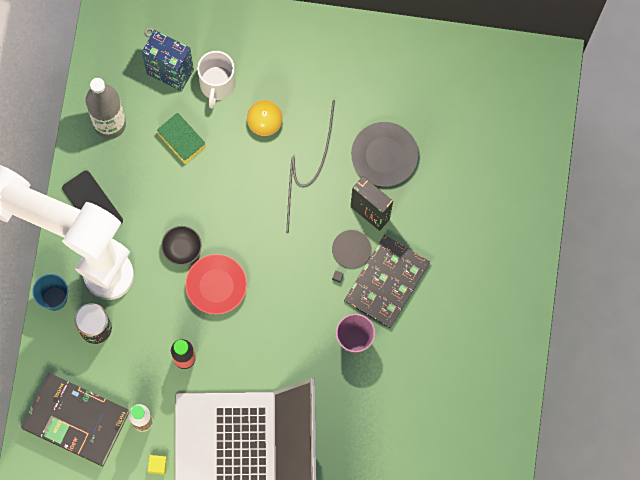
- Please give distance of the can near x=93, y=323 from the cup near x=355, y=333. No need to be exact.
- 2 ft
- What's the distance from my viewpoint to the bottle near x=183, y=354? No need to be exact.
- 14 ft
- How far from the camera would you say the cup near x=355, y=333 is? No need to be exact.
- 15 ft
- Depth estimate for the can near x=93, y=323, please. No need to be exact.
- 15 ft
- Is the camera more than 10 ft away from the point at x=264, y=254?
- yes
